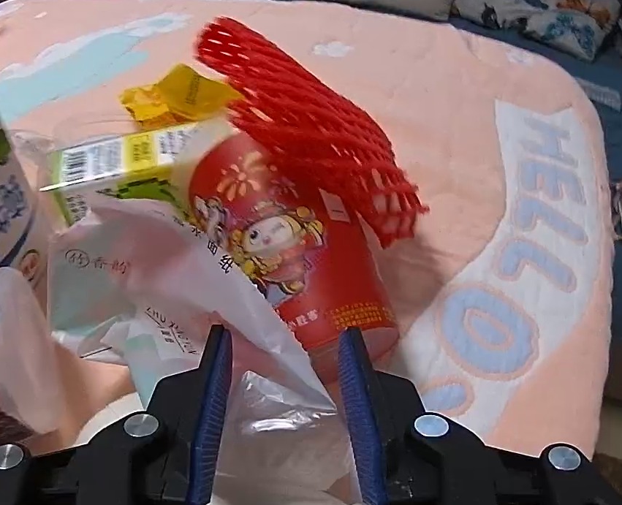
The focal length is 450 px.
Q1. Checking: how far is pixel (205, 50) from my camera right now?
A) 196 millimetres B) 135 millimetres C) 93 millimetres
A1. A

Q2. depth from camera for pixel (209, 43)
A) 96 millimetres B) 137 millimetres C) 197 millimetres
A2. C

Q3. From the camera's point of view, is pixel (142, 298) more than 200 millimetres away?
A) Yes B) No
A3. B

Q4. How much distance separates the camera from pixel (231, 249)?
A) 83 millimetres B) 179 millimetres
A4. B

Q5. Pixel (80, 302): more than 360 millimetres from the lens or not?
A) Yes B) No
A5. B

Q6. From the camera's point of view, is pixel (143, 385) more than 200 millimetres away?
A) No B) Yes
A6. A

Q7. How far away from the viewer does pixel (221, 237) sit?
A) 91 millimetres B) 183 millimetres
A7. B

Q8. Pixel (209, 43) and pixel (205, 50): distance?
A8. 4 millimetres.

